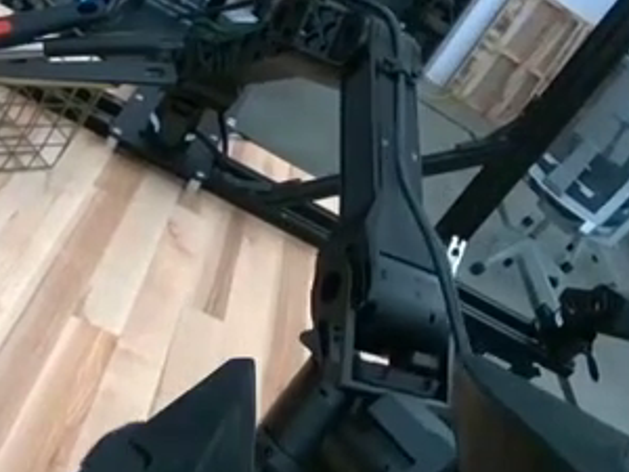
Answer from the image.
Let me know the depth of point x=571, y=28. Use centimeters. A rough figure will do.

~490 centimeters.

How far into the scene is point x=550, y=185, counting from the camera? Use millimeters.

~3261 millimeters.

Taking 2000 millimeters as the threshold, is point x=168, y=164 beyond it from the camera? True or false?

False.

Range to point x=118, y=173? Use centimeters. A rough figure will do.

~77 centimeters.

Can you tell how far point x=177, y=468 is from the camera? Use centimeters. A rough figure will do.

~7 centimeters.

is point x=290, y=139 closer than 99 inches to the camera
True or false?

False.

